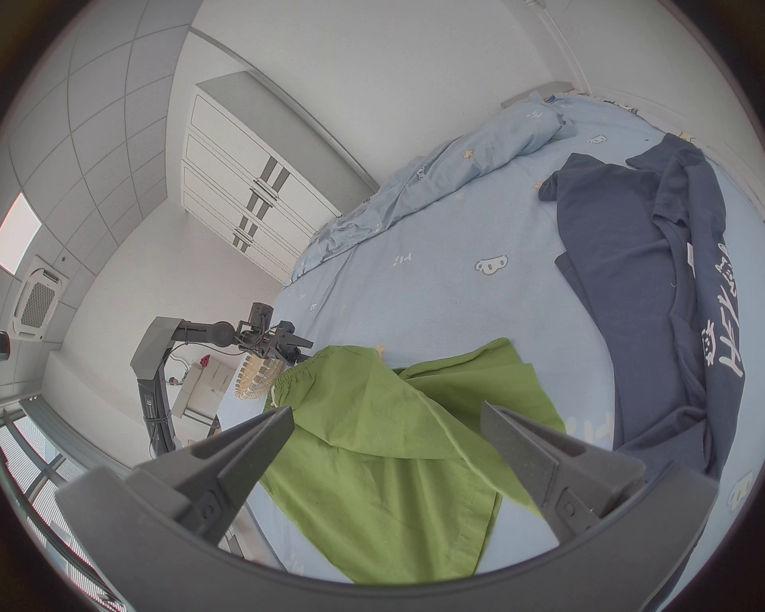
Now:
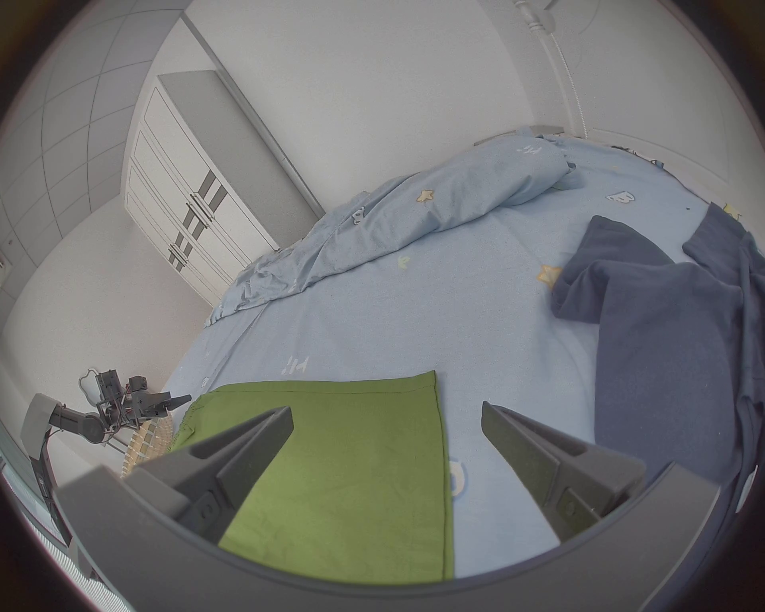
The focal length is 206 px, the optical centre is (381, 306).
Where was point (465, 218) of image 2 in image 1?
[496, 165]
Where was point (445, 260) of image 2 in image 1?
[486, 190]
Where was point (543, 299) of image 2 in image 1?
[536, 195]
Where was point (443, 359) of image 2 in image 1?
[490, 226]
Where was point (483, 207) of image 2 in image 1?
[507, 157]
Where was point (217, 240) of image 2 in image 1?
[282, 217]
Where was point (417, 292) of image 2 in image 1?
[472, 207]
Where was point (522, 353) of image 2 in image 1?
[526, 215]
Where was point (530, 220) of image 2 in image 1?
[535, 161]
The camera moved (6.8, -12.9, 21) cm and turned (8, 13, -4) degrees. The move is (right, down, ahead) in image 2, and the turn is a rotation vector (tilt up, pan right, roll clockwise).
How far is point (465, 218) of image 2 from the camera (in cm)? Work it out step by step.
Same point in image 1: (496, 165)
Lens distortion: too large to triangulate
Estimated depth: about 31.6 cm
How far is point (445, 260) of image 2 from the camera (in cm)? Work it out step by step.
Same point in image 1: (486, 190)
Lens distortion: too large to triangulate
Estimated depth: about 27.9 cm
